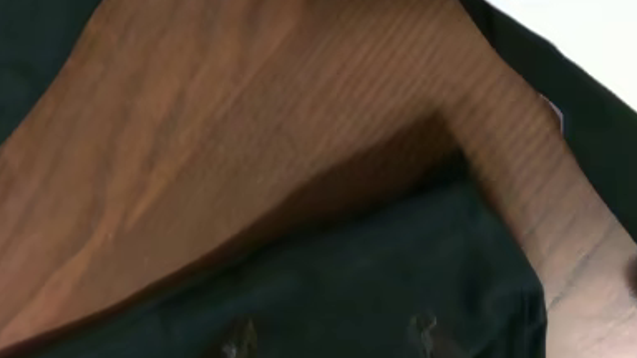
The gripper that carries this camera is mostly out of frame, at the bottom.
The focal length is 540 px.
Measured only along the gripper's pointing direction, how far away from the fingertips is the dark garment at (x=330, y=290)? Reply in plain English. About 12.1cm along the axis.
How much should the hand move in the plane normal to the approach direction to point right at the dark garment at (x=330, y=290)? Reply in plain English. You'd move 0.1cm to the left and 8.1cm down.
